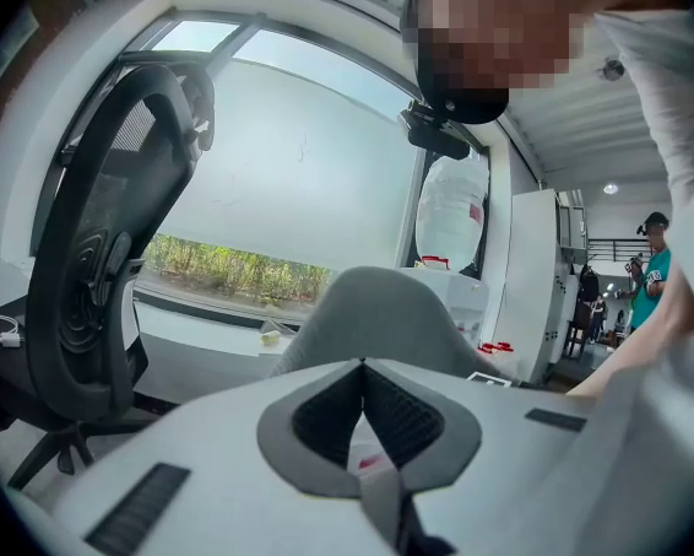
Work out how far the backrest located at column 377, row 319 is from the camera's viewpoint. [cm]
31.4 centimetres or so.

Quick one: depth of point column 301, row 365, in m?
I'd say 0.226 metres.

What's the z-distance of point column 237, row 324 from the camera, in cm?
85.7 centimetres or so.

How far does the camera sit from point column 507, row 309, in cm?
Roughly 123.8 centimetres from the viewpoint.

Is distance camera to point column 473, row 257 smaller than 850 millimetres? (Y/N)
Y

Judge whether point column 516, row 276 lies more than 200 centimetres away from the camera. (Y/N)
N

